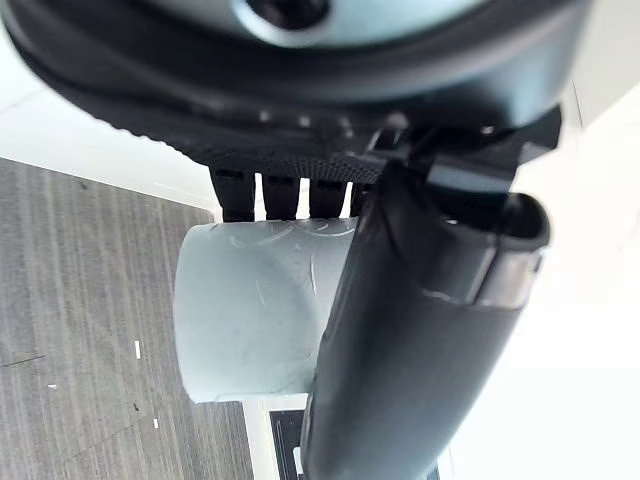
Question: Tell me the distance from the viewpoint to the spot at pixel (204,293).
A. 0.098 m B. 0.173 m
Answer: A. 0.098 m

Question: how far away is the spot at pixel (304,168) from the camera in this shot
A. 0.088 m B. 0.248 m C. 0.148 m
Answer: A. 0.088 m

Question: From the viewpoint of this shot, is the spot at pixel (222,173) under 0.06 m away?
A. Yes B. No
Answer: B. No

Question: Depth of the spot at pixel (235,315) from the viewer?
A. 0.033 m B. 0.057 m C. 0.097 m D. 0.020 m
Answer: C. 0.097 m

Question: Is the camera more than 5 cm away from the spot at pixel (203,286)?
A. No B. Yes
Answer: B. Yes

